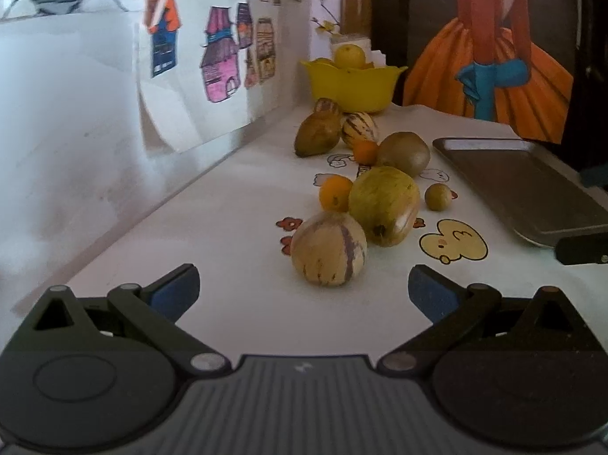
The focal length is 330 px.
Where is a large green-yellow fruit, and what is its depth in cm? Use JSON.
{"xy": [384, 205], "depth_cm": 21.7}
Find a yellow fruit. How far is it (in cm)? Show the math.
Position in the image: (349, 55)
Edges: (333, 56), (365, 56)
Span in pixels = 365 − 333 = 32 px
Real span ≈ 5.6 cm
Distance from the camera = focal length × real span ÷ span in pixels = 330 × 5.6 ÷ 32 = 57.7 cm
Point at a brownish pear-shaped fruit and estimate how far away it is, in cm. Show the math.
Position in the image: (317, 137)
Edges: (296, 134), (340, 134)
Span in pixels = 340 − 296 = 44 px
Real span ≈ 5.6 cm
Distance from the camera = focal length × real span ÷ span in pixels = 330 × 5.6 ÷ 44 = 42.0 cm
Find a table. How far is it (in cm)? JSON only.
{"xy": [222, 235], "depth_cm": 24.6}
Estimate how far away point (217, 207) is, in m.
0.29
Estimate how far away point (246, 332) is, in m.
0.16
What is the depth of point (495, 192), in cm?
33.2
